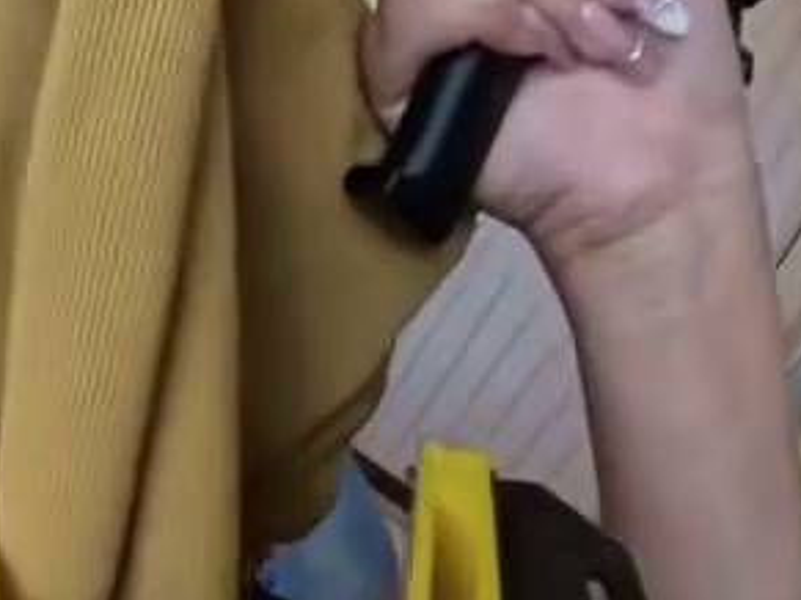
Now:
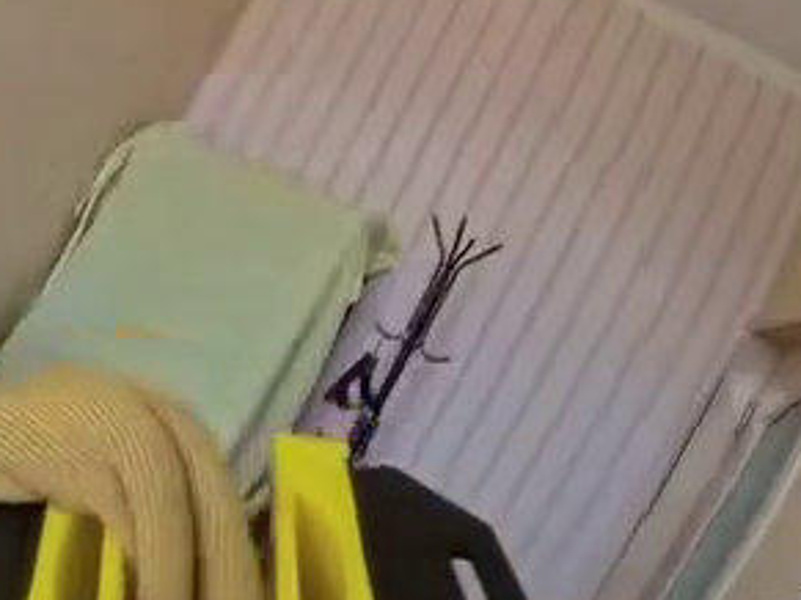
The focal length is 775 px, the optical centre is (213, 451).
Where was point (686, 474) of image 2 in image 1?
out of view
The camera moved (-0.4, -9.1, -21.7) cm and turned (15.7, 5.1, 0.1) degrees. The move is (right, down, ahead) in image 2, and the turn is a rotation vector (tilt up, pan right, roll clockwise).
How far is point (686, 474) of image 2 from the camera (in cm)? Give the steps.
Match in image 1: out of view, so can't triangulate
Depth by eye ≈ 203.1 cm
